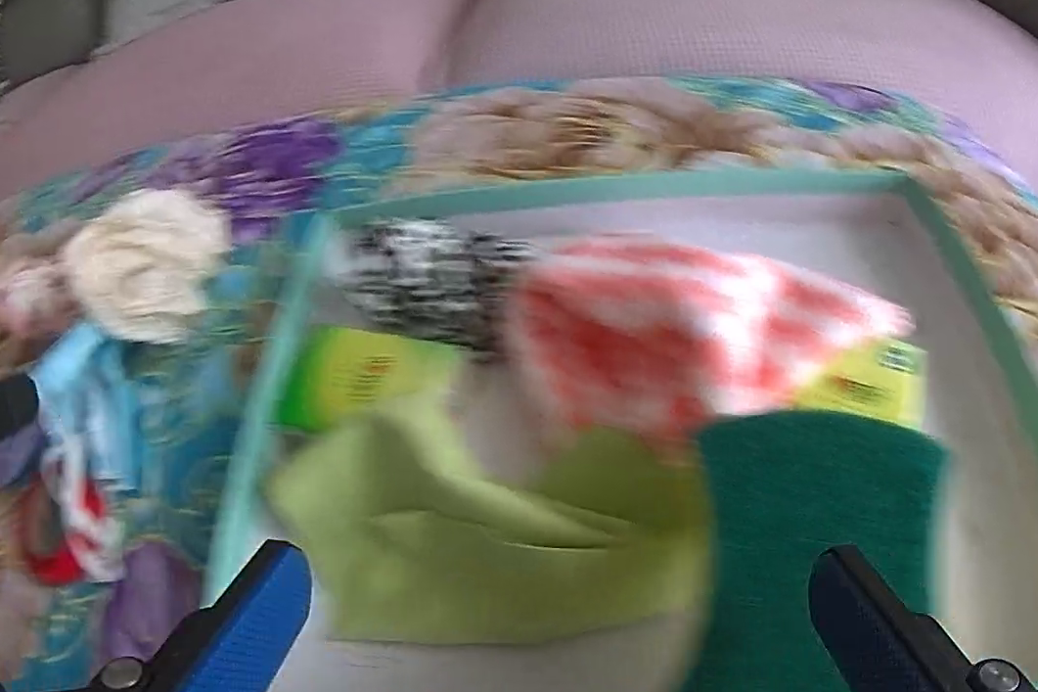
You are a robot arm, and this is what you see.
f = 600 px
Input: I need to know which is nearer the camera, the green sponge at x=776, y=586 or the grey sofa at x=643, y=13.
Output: The nearer to the camera, of the green sponge at x=776, y=586 and the grey sofa at x=643, y=13, is the green sponge.
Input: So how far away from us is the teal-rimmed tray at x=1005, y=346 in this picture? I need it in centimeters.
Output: Seen from the camera, the teal-rimmed tray at x=1005, y=346 lies at a depth of 19.3 centimeters.
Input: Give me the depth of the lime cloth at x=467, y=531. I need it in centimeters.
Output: The lime cloth at x=467, y=531 lies at roughly 17.3 centimeters from the camera.
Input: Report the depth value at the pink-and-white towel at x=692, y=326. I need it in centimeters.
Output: The pink-and-white towel at x=692, y=326 appears at a camera distance of 17.6 centimeters.
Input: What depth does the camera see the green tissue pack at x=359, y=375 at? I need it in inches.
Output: The distance between the lens and the green tissue pack at x=359, y=375 is 8.4 inches.
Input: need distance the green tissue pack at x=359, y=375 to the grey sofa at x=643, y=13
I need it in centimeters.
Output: From the green tissue pack at x=359, y=375 to the grey sofa at x=643, y=13 it is 44.1 centimeters.
